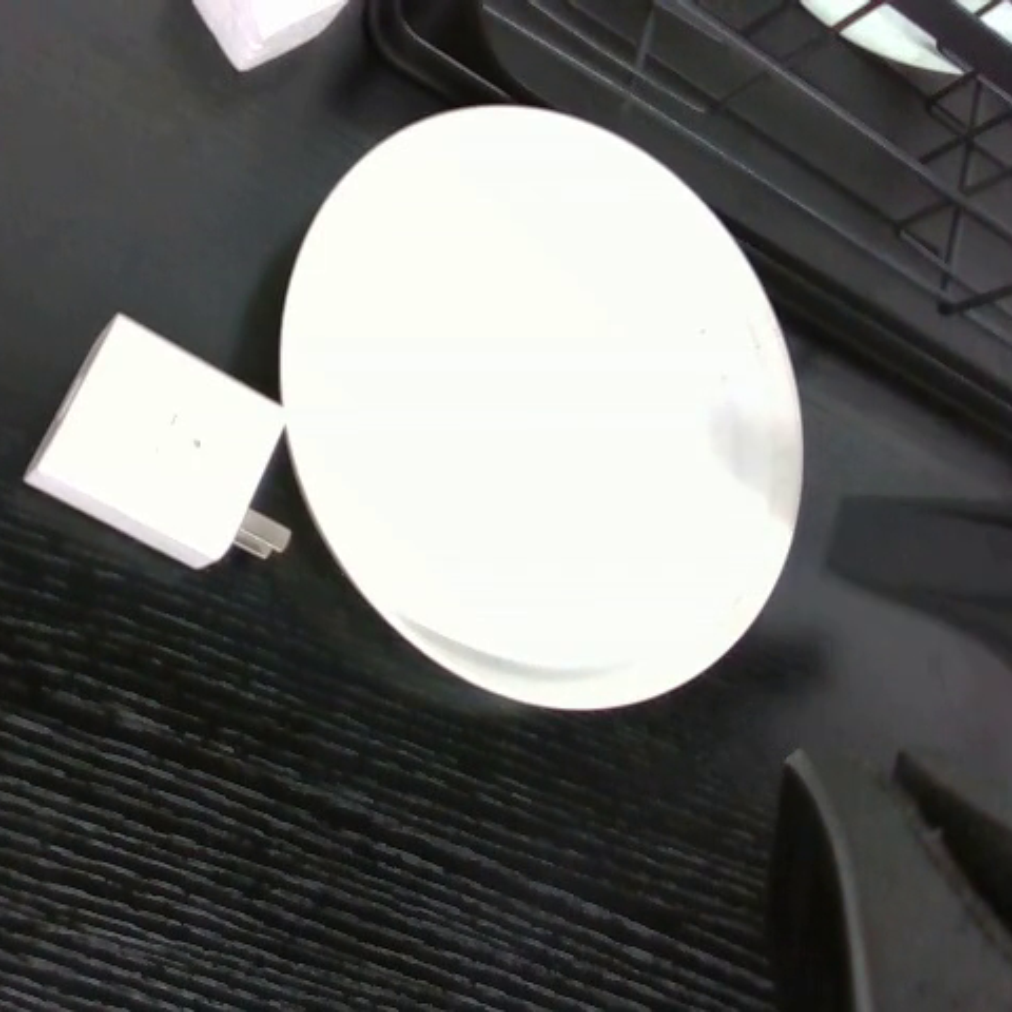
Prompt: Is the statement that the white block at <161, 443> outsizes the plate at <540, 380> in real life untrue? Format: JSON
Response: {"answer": "yes"}

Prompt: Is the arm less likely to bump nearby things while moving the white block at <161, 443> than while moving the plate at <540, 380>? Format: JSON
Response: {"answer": "yes"}

